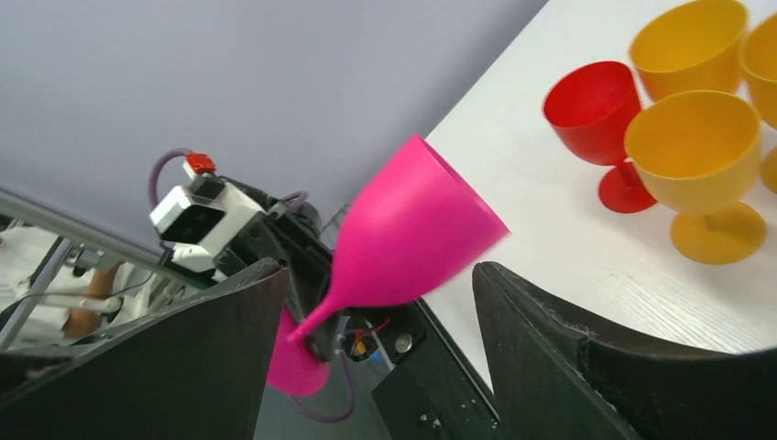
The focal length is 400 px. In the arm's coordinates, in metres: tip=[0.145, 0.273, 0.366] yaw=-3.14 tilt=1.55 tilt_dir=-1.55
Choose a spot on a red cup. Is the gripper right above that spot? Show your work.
Red cup: pixel (592, 107)
Spot straight below the gripper: (632, 422)
Gap right in the picture ~ 0.086 m (as if seen from straight overhead; perspective puts the point's pixel left of the landing spot)
Gap up in the picture ~ 0.271 m
Picture right, in the arm's axes = (cos(yaw), sin(yaw)) = (cos(-3.14), sin(-3.14)) = (-1.000, -0.002)
Picture up, in the arm's axes = (-sin(yaw), cos(yaw)) = (0.002, -1.000)
Move = gap right * picture right + gap up * picture up = 0.086 * (-1.000, -0.002) + 0.271 * (0.002, -1.000) = (-0.085, -0.271) m
Target = tip + move = (0.145, 0.273) + (-0.085, -0.271) = (0.060, 0.002) m
Distance to move = sqrt((-0.085)**2 + (-0.271)**2) = 0.284 m
Lined up (within 0.02 m)? 0.284 >= 0.02, so no
